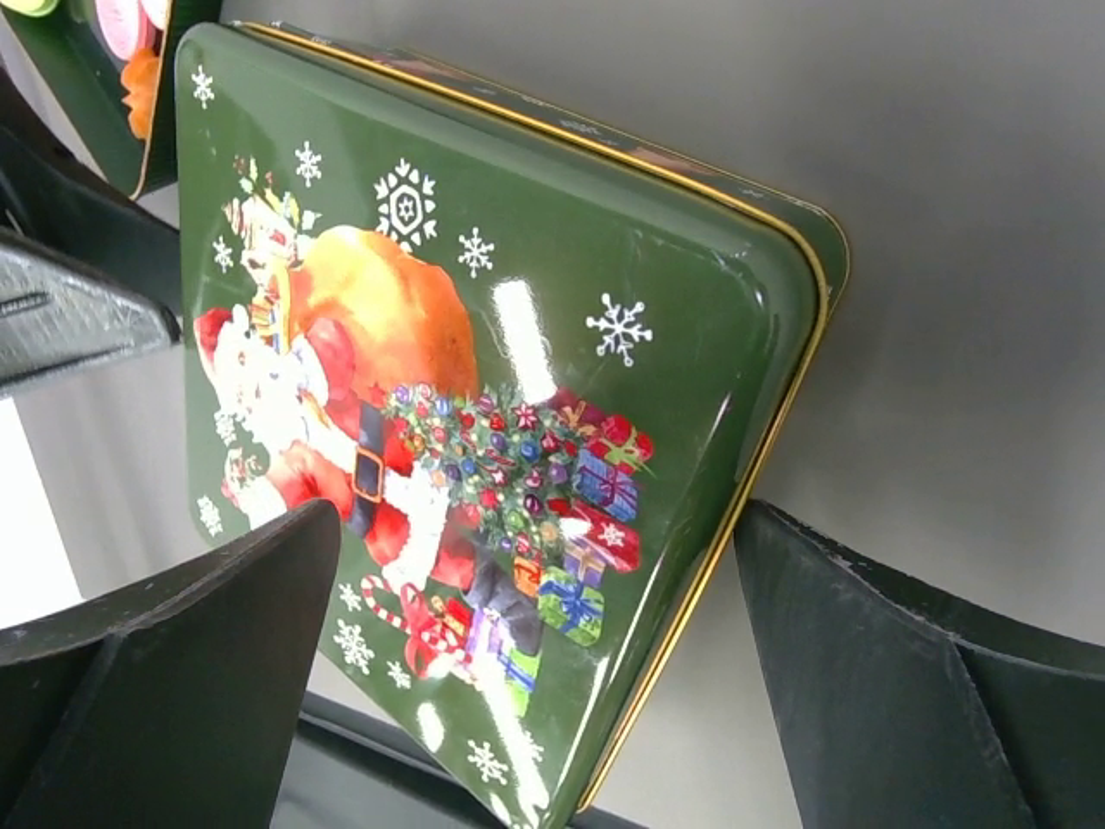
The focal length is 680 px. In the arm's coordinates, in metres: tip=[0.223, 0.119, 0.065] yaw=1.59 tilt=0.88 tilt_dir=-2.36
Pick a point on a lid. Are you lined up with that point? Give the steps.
Lid: at (496, 335)
Where the gripper would land, going straight down: (535, 512)
Error right in the picture ≈ -0.003 m
Error up in the picture ≈ 0.039 m
Picture right, in the arm's axes = (cos(yaw), sin(yaw)) = (cos(1.59), sin(1.59)) = (-0.019, 1.000)
Picture up, in the arm's axes = (-sin(yaw), cos(yaw)) = (-1.000, -0.019)
Move = error right · picture right + error up · picture up = -0.003 · (-0.019, 1.000) + 0.039 · (-1.000, -0.019) = (-0.039, -0.004) m
New position = tip + move = (0.223, 0.119) + (-0.039, -0.004) = (0.184, 0.115) m
Distance to move = √((-0.039)² + (-0.004)²) = 0.039 m
Lined up (within 0.02 m)? 0.039 ≥ 0.02, so no
